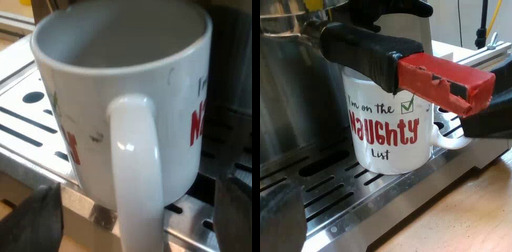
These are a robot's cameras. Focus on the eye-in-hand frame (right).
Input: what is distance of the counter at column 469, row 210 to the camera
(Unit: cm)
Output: The camera is 32.8 cm from the counter at column 469, row 210.
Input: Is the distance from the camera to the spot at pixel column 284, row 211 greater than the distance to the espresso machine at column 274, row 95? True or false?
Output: False
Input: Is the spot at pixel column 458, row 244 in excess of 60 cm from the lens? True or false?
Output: False
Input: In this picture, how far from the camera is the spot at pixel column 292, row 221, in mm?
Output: About 111 mm from the camera.
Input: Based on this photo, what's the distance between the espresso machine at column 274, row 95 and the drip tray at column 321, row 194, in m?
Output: It comes to 0.107 m.
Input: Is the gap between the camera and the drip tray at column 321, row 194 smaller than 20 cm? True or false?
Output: False
